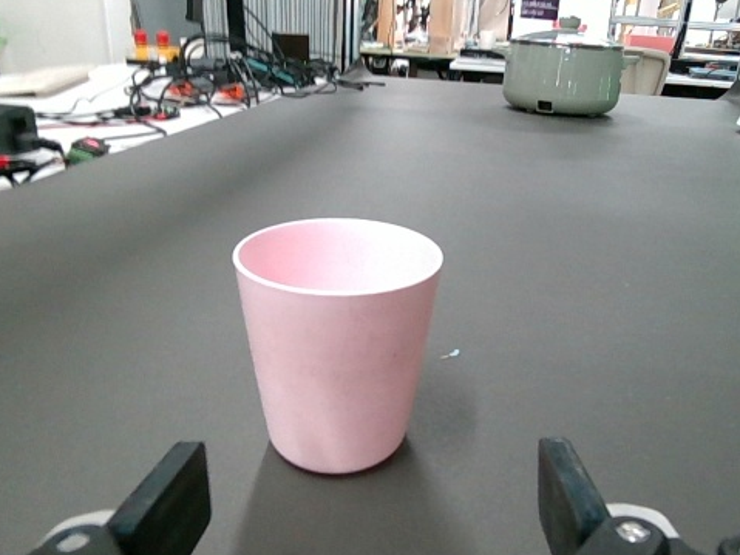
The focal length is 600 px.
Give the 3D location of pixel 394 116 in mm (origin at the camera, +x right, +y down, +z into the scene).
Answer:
(46, -293, 1080)

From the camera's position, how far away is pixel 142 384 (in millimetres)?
287

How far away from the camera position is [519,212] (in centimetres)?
55.8

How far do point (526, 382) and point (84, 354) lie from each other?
0.721 ft

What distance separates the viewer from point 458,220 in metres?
0.532

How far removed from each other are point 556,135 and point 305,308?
0.880 metres

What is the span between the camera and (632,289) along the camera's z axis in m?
0.398

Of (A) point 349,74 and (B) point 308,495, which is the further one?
(A) point 349,74

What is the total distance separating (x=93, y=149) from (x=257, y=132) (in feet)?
0.807

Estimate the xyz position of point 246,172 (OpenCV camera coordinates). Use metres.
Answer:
(-0.134, -0.115, 0.663)

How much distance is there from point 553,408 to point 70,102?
1.124 m

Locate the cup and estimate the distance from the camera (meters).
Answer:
[336, 340], 0.199 meters

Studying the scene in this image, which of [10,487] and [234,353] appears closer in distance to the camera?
[10,487]

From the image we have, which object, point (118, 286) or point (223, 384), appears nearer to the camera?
point (223, 384)

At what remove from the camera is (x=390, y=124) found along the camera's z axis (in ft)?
3.295

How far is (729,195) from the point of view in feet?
2.120

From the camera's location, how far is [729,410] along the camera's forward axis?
27.1cm

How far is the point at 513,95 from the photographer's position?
1226mm
